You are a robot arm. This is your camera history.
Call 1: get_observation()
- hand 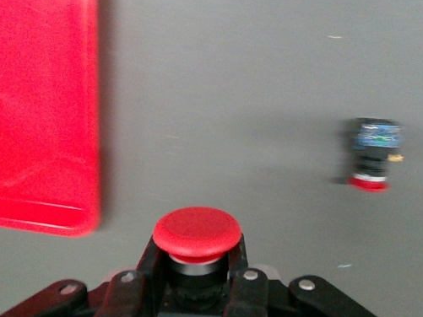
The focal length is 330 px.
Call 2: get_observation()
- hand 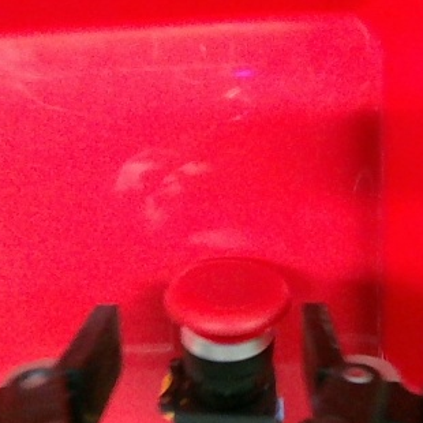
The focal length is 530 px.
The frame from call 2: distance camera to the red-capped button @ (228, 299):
156 millimeters
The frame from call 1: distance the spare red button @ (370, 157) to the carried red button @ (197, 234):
272 millimeters
